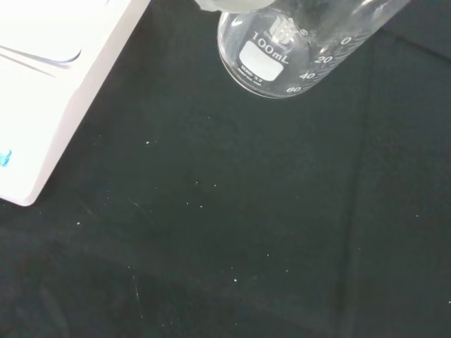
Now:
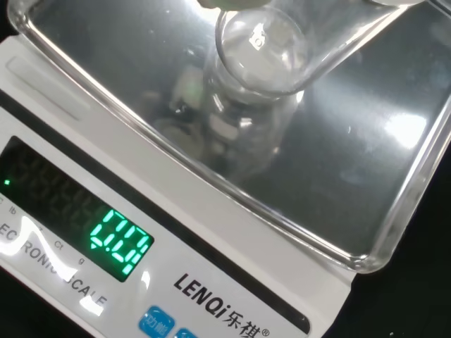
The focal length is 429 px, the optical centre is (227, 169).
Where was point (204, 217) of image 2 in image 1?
out of view
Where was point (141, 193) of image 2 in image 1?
out of view
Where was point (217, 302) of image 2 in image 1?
out of view
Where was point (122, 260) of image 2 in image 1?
out of view
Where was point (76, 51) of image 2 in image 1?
out of view
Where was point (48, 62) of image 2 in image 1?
out of view
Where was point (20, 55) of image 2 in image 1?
out of view
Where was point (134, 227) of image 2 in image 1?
out of view
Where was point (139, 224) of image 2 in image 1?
out of view
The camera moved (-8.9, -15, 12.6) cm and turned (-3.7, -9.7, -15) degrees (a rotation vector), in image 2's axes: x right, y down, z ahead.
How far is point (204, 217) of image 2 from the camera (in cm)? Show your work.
In image 1: out of view, so can't triangulate
Depth ~ 18.6 cm
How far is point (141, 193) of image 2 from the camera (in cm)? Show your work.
In image 1: out of view, so can't triangulate
Depth ~ 18.7 cm
